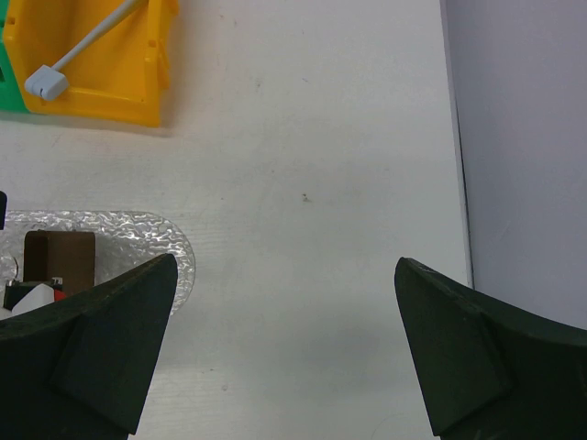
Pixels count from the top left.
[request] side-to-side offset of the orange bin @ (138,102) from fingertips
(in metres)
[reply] left: 0.141
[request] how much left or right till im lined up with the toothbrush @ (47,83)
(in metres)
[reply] left: 0.212
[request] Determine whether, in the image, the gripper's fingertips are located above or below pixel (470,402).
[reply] above
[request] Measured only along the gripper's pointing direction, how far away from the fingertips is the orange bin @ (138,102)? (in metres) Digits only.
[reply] 0.220
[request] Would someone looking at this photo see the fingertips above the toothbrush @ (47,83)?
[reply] no
